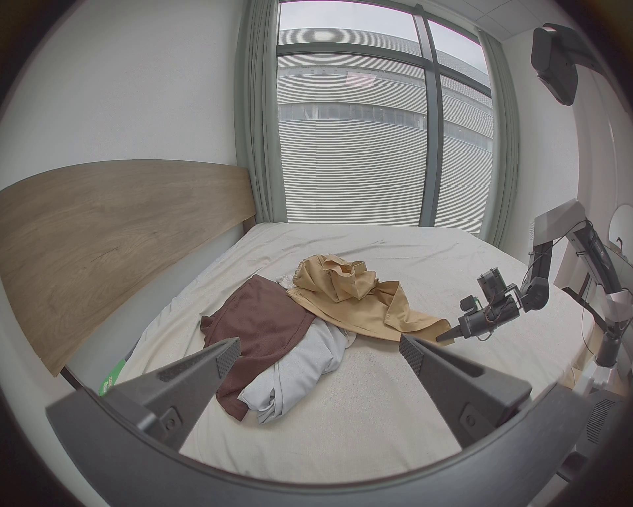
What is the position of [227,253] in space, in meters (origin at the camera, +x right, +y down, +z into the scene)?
(-0.457, -0.003, 0.823)

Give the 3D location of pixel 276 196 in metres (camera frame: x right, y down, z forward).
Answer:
(-0.317, -0.460, 1.316)

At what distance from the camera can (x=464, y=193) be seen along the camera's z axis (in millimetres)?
1307

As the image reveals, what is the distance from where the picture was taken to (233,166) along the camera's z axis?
3.287 feet

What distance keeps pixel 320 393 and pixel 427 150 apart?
1887 millimetres

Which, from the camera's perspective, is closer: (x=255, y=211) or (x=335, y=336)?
(x=335, y=336)

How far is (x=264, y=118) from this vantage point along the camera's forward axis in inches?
40.55

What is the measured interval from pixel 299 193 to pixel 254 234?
56.1cm

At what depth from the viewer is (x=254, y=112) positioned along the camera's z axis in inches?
39.56

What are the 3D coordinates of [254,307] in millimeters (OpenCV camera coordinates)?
(-158, 137, 410)

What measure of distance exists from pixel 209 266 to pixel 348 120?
1481 millimetres

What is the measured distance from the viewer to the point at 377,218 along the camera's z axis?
151.2cm

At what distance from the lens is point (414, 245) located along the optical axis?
955 mm

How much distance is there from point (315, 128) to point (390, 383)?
1.62 m

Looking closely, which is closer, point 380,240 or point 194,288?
point 194,288

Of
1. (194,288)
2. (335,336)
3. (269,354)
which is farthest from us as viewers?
(194,288)

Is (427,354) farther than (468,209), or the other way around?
(468,209)

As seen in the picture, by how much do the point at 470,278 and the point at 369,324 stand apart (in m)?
0.58

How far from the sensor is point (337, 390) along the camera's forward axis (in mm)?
276

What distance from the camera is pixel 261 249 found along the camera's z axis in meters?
0.88

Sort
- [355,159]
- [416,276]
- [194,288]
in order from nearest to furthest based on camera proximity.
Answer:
1. [194,288]
2. [416,276]
3. [355,159]

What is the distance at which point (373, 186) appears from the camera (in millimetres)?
1412

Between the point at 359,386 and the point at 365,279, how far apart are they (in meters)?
0.27
